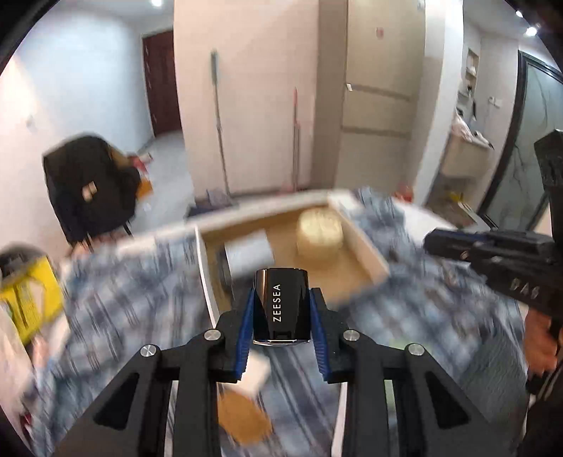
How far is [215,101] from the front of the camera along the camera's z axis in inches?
48.75

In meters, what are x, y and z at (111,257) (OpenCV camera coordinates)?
(-0.330, 0.052, 0.323)

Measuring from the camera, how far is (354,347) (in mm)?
69

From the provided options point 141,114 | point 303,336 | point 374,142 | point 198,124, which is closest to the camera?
point 303,336

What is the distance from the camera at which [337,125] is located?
1.11m

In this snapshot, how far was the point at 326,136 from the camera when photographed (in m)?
1.31

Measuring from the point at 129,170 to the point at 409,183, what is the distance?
203.8 cm

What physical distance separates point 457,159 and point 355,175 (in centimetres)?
111.9

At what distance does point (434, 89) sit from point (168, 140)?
3.92 m

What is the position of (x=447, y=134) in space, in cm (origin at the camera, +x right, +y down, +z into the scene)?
(131.0, -76.5, 122.8)

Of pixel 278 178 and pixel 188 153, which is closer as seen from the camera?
pixel 188 153

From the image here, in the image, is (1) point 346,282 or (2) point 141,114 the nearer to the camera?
(1) point 346,282

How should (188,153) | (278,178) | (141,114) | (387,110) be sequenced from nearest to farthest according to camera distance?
(387,110) → (188,153) → (278,178) → (141,114)

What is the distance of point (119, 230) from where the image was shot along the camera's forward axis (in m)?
1.33

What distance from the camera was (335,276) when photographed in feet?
1.04

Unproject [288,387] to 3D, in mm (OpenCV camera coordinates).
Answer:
(8, 179, 198)

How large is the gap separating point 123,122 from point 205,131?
7.019 ft

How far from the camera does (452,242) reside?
5.04 inches

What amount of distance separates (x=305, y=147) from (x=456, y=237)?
1614 millimetres

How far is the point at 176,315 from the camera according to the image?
257 mm

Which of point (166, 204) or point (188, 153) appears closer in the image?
point (188, 153)

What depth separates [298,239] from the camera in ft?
1.11

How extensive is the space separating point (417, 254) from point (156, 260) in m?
0.45
